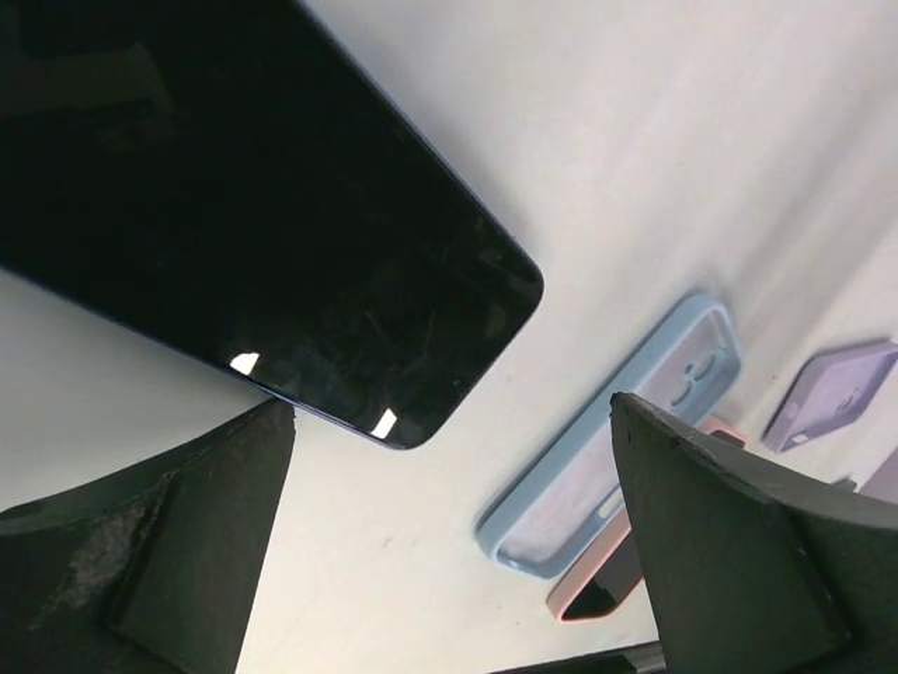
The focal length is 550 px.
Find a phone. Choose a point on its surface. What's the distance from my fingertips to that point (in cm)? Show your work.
Where the fingertips would meet: pixel (447, 406), depth ≈ 14.9 cm
Phone: pixel (254, 211), depth ≈ 11.1 cm
Forward = object depth - fingertip depth = 11.1 - 14.9 = -3.8 cm
Right of the fingertips ≈ -3.9 cm
Down from the fingertips ≈ -4.4 cm
Distance = sqrt(forward^2 + right^2 + down^2) = sqrt((-3.8)^2 + (-3.9)^2 + (-4.4)^2) = 7.0 cm
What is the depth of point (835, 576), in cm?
6.1
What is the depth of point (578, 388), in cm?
22.4
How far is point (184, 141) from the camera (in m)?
0.10
